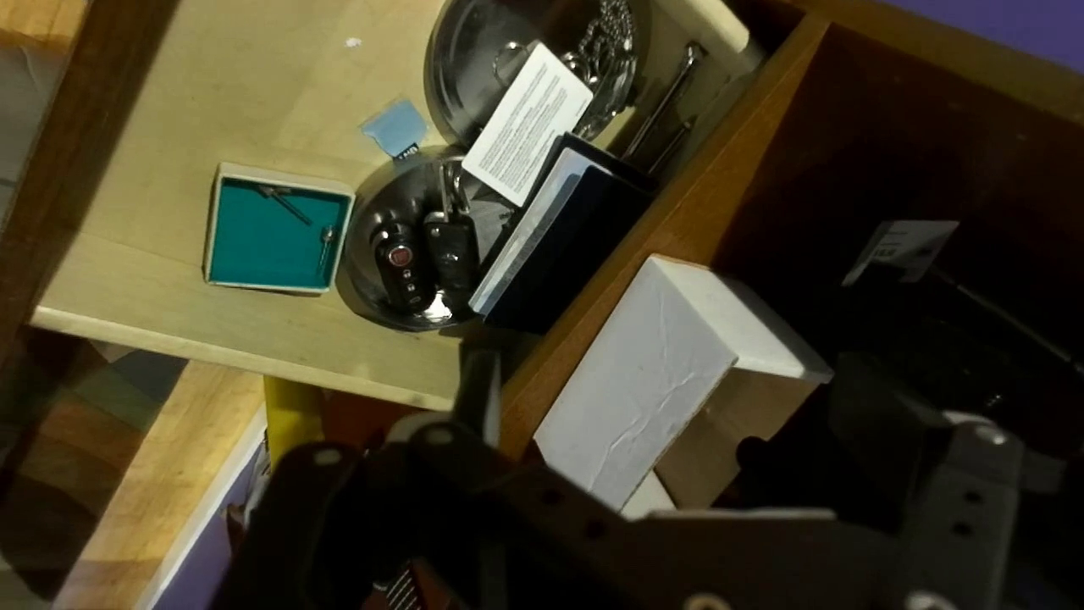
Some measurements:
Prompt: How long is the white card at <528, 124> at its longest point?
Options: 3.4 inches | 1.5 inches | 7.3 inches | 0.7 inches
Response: 3.4 inches

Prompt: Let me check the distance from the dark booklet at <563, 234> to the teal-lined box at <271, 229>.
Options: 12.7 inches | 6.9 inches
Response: 6.9 inches

